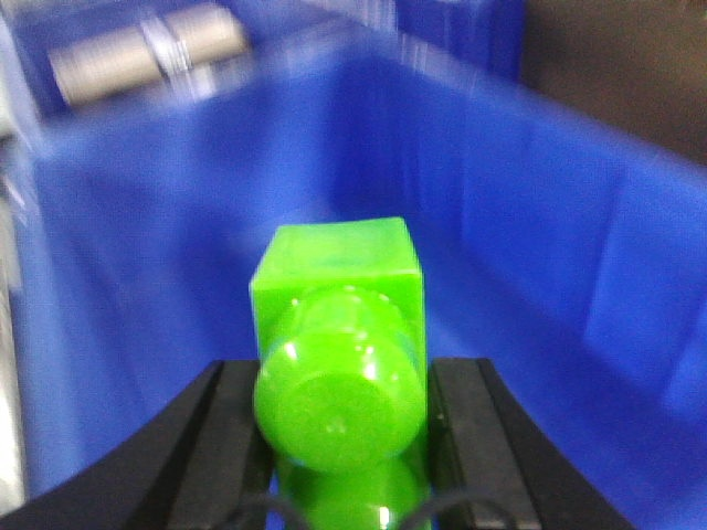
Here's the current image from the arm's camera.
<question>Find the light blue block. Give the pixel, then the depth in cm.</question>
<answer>I can't answer that: there isn't a light blue block in the photo.</answer>
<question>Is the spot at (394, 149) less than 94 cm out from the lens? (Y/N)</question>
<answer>Y.</answer>
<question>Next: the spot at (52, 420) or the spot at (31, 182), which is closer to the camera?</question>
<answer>The spot at (52, 420), I think.</answer>
